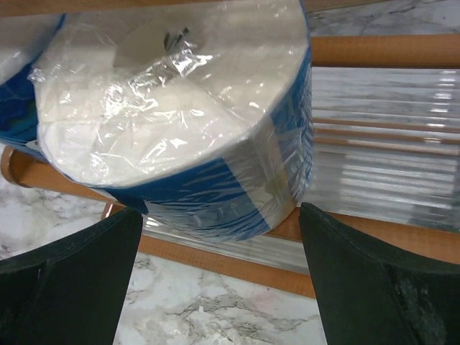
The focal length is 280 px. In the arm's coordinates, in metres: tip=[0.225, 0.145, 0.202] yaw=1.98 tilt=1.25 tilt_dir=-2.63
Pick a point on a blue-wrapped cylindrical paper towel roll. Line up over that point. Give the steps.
Blue-wrapped cylindrical paper towel roll: pixel (175, 111)
Where the gripper would land: (220, 211)
Offset right in the picture ≈ 0.010 m, ignoring height (the point only appears left of the landing spot because of the viewpoint)
Offset up in the picture ≈ 0.014 m
Picture right, in the arm's axes = (cos(yaw), sin(yaw)) = (cos(1.98), sin(1.98)) = (-0.398, 0.917)
Picture up, in the arm's axes = (-sin(yaw), cos(yaw)) = (-0.917, -0.398)
Move = offset right × picture right + offset up × picture up = 0.010 × (-0.398, 0.917) + 0.014 × (-0.917, -0.398) = (-0.017, 0.004) m
New position = tip + move = (0.225, 0.145) + (-0.017, 0.004) = (0.208, 0.149) m
Distance to move = √((-0.017)² + 0.004²) = 0.017 m
Lined up already (within 0.02 m)? 0.017 < 0.02, so yes
